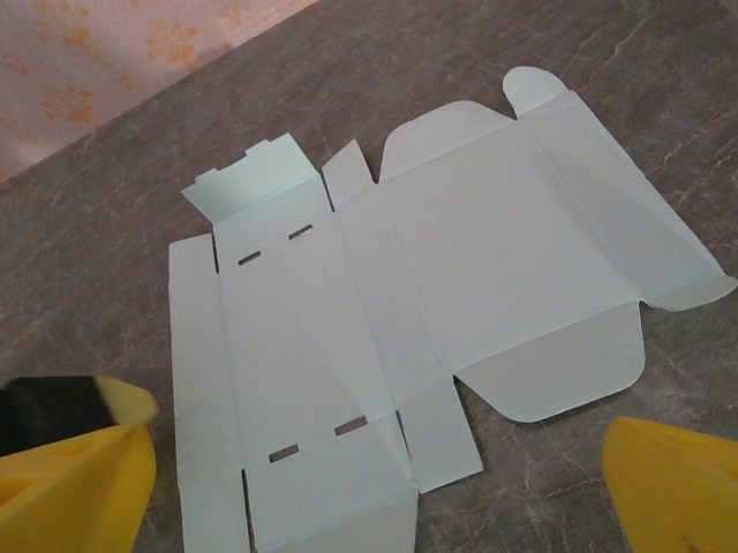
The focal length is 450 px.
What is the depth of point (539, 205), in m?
0.268
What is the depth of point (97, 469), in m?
0.077
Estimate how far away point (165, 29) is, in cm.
45.0
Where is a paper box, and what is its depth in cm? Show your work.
Pixel: (509, 242)
Edges: (178, 460), (608, 134)
Size in the image = √((608 − 178)² + (460 − 134)²) = 540 px
Real size ≈ 33.8 cm
Depth = focal length × real size / size in the image = 450 × 33.8 / 540 = 28.2 cm
